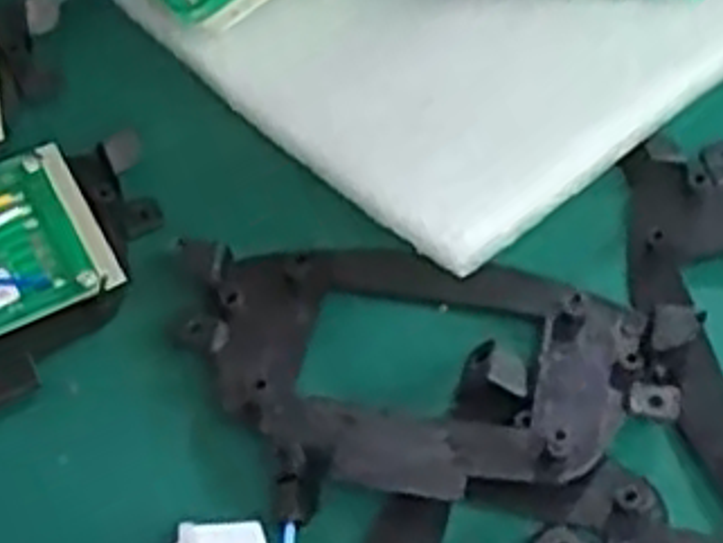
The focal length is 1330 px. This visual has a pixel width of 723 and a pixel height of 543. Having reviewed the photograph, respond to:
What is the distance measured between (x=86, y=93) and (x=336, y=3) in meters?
0.072

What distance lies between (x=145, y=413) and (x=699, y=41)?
171 millimetres

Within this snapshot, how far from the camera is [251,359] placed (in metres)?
0.312

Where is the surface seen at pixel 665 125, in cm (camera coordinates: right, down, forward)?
(7.8, -3.8, 34.1)

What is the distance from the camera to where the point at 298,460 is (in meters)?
0.297

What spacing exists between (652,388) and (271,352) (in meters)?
0.089

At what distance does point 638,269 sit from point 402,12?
0.316 feet

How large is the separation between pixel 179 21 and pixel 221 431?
123 millimetres

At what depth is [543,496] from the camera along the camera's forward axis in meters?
0.295

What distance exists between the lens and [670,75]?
34.0 cm

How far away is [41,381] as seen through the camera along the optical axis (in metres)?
0.319

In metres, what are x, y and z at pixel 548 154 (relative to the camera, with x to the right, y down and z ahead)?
(0.046, -0.029, 0.326)

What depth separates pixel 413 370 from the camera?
1.038 feet

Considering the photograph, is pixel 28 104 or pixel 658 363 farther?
pixel 28 104

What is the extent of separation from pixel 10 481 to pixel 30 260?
0.193 feet

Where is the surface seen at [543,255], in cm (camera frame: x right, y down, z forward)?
(4.5, -0.4, 32.6)

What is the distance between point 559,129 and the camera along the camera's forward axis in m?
0.330

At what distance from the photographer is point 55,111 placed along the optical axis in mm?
354

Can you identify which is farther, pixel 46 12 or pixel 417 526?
pixel 46 12

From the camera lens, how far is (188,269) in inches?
12.93
